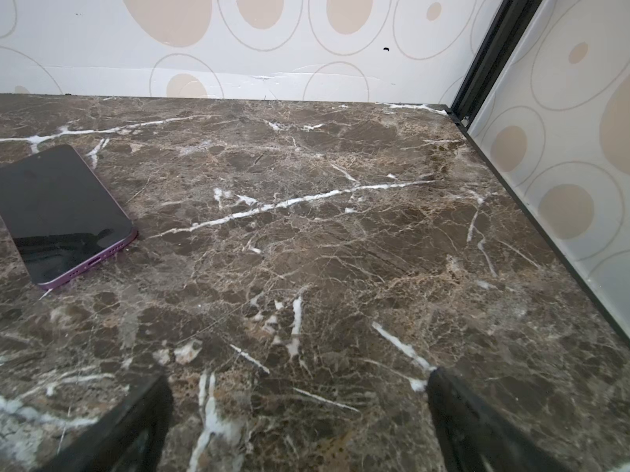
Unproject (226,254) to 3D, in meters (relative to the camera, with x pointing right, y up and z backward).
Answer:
(-0.071, -0.014, -0.206)

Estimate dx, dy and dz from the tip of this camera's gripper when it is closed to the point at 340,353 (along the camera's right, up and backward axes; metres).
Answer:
(0.022, -0.021, -0.078)

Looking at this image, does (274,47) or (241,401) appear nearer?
(241,401)

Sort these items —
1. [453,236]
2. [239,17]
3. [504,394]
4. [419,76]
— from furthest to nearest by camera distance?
[419,76], [239,17], [453,236], [504,394]

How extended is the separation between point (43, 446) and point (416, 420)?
0.653 feet

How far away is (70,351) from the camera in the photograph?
0.504ft

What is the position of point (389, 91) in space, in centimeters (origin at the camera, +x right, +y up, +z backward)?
(11.2, 20.7, -41.0)

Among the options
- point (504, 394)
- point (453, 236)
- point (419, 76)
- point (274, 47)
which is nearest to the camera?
point (504, 394)

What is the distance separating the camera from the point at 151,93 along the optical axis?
0.370 meters

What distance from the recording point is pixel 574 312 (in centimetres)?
20.9

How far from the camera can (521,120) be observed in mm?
356

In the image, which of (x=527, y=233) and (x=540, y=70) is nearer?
(x=527, y=233)

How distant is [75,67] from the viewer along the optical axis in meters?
0.335

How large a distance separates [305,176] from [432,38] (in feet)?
0.892

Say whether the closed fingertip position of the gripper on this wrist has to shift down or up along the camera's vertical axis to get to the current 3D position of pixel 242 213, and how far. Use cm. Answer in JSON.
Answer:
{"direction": "up", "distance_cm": 6.8}

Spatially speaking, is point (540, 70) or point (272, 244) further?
point (540, 70)

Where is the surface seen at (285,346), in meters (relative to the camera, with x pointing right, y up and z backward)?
(-0.019, -0.067, -0.170)

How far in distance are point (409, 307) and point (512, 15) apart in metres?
0.367

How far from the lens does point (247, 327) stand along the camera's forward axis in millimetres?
174

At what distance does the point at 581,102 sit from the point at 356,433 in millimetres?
376

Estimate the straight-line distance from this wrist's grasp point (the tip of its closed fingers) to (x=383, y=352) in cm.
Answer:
9.8

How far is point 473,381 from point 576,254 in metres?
0.230

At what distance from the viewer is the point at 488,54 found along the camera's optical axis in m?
0.363

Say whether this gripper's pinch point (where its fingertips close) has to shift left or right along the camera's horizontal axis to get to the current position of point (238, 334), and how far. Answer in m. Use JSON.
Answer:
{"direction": "left", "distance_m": 0.044}

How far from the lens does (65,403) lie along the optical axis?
13.9 cm

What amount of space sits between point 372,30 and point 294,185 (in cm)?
24.5

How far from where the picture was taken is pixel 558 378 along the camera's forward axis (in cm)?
17.9
